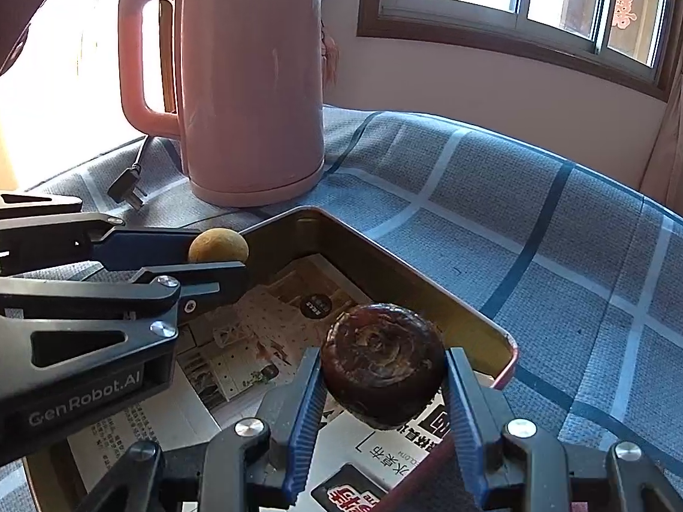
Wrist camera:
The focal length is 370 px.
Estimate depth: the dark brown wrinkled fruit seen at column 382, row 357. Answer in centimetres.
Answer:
10.6
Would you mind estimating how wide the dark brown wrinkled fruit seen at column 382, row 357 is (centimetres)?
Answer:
3.7
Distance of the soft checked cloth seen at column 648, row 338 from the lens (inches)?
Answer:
8.3
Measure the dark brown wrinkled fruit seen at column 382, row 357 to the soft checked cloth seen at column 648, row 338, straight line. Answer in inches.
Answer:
8.6
